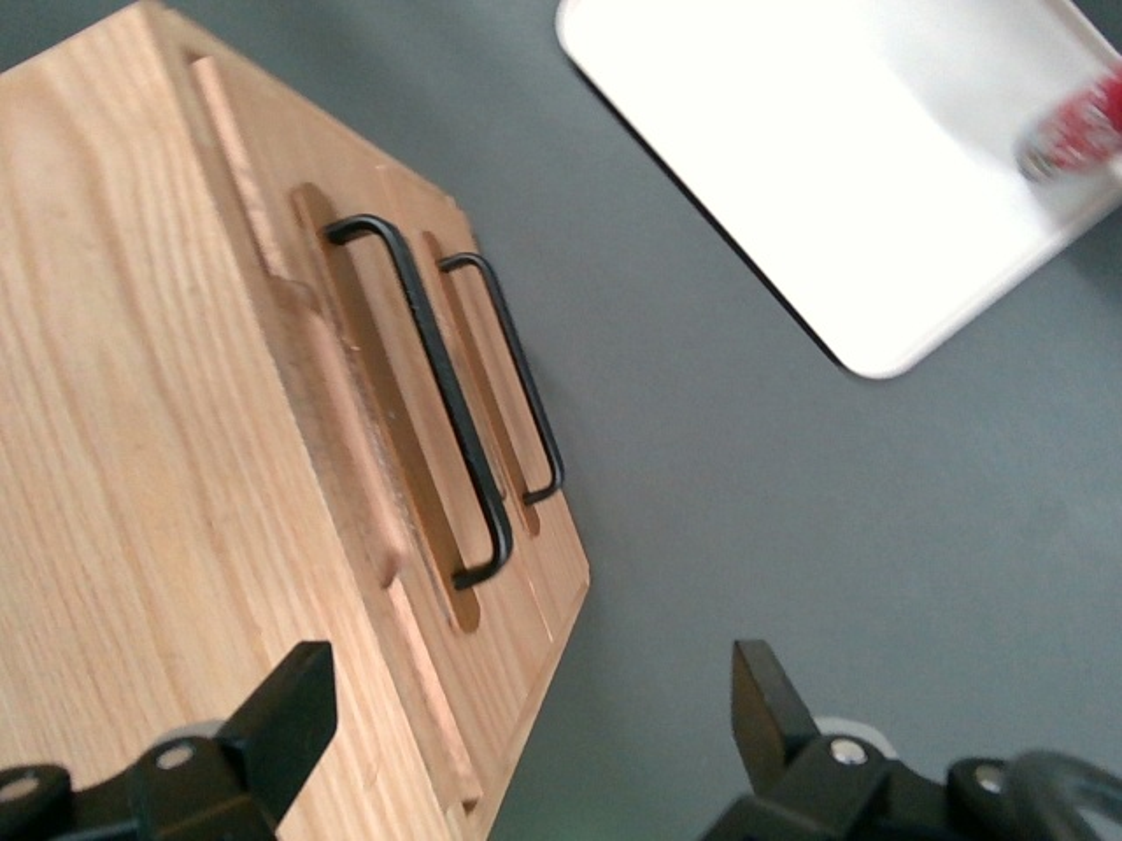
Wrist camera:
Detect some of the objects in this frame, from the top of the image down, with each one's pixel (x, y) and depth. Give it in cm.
1. red can: [1084, 130]; 40.6 cm
2. white tray: [858, 153]; 50.1 cm
3. wooden cabinet: [256, 402]; 23.4 cm

